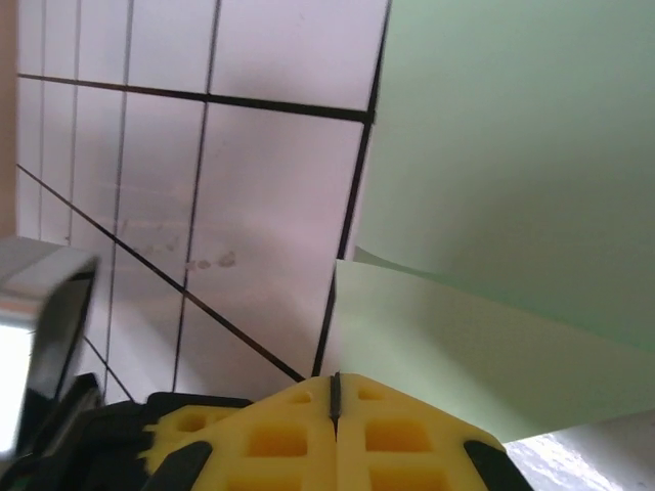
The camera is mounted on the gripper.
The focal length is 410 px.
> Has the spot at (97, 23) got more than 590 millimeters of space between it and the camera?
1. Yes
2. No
2
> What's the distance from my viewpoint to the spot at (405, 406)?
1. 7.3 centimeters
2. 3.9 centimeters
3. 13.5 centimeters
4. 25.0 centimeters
1
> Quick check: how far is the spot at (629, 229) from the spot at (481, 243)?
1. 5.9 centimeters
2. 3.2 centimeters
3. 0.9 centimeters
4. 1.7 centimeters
2
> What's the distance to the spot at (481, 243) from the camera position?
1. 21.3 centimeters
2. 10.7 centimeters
2
